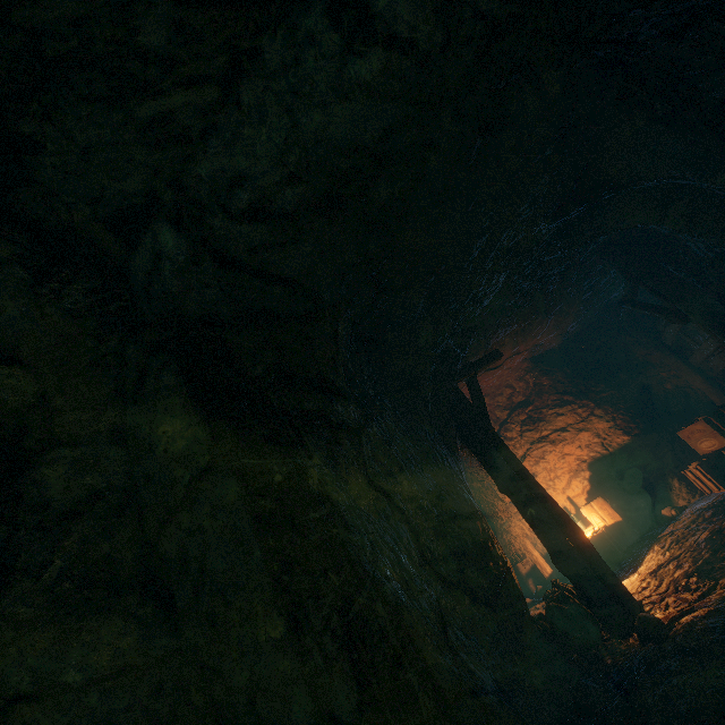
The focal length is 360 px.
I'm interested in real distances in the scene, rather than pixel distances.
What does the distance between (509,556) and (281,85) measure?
10.6 meters

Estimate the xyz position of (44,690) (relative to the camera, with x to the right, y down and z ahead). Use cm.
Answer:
(-186, 192, 212)

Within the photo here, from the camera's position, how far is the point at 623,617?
15.1 ft

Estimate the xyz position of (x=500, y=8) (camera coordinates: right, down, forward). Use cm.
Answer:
(104, -268, 274)

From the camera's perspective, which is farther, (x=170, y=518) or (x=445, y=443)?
(x=445, y=443)

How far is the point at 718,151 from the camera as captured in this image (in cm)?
397

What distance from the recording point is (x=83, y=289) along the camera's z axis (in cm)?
294

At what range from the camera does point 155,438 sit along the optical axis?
9.34 feet

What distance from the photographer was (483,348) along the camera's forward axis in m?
7.47

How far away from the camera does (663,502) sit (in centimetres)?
816

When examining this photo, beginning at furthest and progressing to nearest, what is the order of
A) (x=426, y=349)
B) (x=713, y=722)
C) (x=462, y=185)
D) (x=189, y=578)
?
(x=426, y=349), (x=462, y=185), (x=713, y=722), (x=189, y=578)

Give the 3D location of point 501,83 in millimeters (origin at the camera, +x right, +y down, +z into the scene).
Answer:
(1225, -2464, 3199)

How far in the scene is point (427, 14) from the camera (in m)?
2.60

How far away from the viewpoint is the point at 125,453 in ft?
9.98

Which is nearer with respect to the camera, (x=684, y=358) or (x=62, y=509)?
(x=62, y=509)

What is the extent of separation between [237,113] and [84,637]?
154 inches

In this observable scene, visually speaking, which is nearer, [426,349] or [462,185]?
[462,185]

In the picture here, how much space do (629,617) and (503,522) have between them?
500 centimetres

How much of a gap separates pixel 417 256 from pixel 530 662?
4.84 m

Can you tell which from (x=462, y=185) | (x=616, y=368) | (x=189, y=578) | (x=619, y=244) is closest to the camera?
(x=189, y=578)

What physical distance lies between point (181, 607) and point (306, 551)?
0.85 meters

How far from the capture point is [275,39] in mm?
2734

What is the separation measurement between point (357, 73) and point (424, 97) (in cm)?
61
